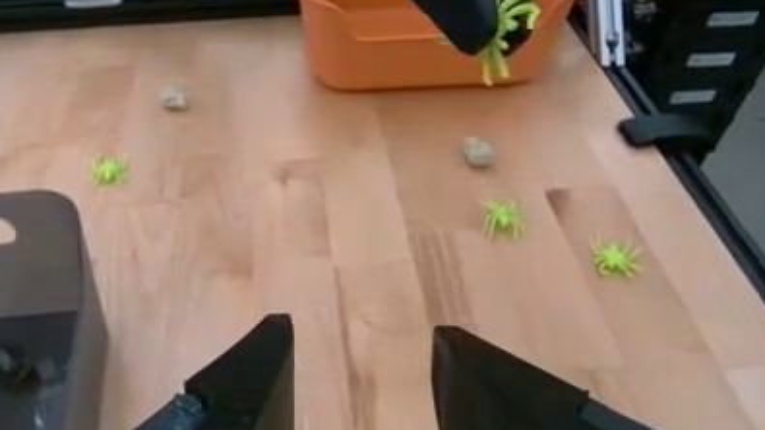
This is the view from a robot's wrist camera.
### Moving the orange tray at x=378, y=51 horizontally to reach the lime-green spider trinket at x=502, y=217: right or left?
right

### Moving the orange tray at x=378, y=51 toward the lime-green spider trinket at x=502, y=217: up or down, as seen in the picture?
down

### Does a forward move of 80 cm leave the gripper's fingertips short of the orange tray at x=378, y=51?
no

